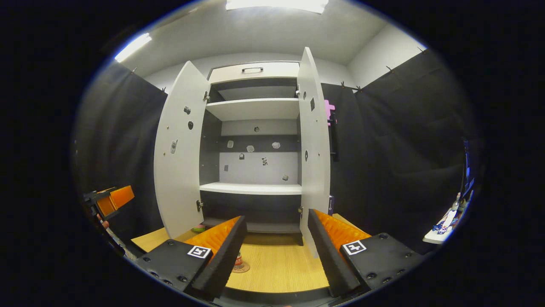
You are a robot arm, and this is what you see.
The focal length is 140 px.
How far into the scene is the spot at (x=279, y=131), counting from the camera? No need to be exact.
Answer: ~33 in
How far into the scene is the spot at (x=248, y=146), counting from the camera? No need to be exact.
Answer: ~33 in
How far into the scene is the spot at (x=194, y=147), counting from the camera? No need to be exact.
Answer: ~21 in
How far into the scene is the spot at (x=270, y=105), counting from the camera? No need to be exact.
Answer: ~25 in
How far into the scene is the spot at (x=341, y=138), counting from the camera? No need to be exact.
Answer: ~41 in
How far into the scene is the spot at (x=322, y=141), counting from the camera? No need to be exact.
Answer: ~13 in
